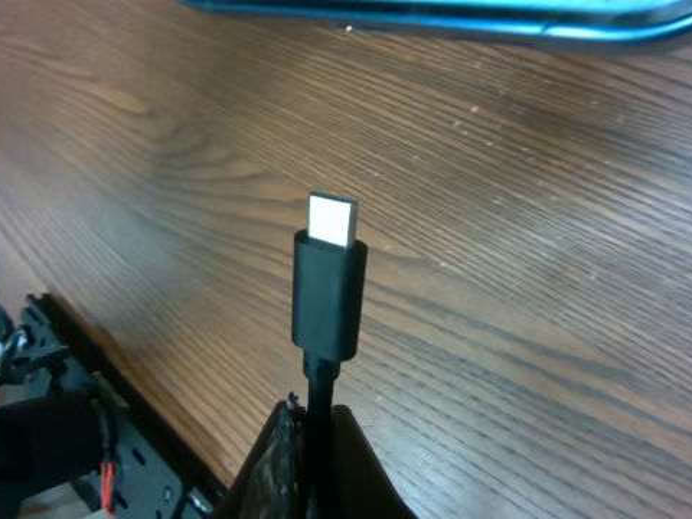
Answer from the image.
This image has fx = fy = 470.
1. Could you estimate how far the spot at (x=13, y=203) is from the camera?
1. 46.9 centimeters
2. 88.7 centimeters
1. 46.9 centimeters
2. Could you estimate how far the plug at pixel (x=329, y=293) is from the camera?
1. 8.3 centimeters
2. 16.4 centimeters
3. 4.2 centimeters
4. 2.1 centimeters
1. 8.3 centimeters
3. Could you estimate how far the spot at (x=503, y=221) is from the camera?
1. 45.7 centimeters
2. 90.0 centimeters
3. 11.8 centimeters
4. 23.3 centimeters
4. 23.3 centimeters
